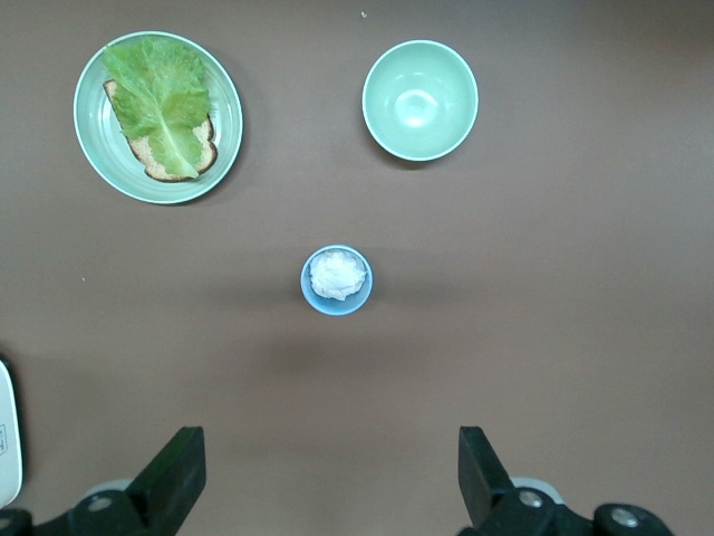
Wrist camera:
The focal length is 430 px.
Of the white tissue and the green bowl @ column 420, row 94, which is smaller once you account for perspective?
the white tissue
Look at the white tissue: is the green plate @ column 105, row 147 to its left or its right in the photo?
left
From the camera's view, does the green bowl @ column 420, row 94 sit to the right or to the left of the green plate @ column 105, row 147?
right
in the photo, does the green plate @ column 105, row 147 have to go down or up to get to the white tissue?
down
